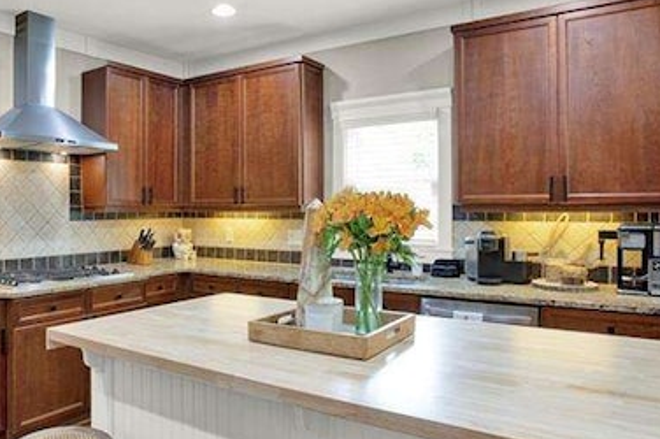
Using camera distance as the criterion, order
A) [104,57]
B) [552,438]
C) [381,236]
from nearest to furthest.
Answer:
[552,438]
[381,236]
[104,57]

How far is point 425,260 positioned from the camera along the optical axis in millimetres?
4026

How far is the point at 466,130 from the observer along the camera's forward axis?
359 centimetres

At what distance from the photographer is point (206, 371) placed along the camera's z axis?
155 cm

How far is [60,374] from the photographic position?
331 cm

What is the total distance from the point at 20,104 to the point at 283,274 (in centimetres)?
217

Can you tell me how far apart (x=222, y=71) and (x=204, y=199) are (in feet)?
3.71

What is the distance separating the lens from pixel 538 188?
135 inches

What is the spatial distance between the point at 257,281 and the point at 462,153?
1.62m

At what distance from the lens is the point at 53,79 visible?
3.71 metres

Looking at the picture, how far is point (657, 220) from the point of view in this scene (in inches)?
136

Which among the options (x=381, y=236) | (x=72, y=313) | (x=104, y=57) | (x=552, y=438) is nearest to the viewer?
(x=552, y=438)

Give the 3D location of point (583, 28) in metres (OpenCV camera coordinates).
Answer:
(1.37, -1.06, 3.30)

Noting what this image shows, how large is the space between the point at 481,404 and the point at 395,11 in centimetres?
317

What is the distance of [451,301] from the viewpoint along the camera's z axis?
10.7 ft

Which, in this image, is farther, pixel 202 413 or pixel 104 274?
pixel 104 274

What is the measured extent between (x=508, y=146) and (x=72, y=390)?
3.07 metres

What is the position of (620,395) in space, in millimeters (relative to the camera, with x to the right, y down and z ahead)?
(673, 414, 1459)

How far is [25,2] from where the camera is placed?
3381mm

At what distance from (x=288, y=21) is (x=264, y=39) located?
469 millimetres

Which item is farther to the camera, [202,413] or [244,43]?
[244,43]

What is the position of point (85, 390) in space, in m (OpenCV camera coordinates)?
(-1.59, 1.11, 3.48)

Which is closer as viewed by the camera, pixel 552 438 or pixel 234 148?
pixel 552 438
